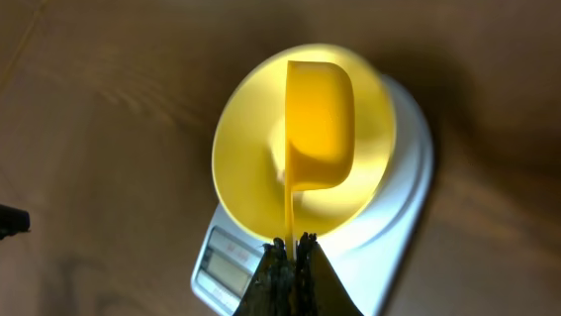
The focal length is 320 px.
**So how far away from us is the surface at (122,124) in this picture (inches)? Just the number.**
16.9

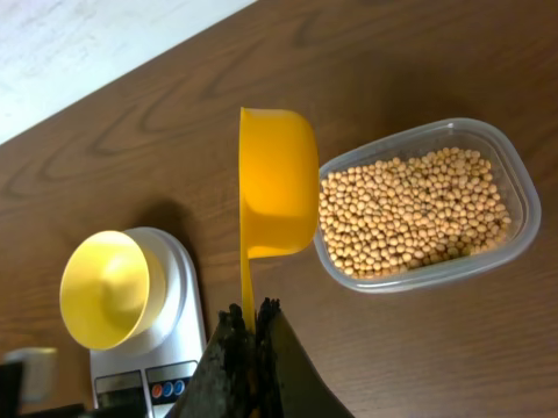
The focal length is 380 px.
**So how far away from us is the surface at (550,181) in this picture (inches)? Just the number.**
13.4

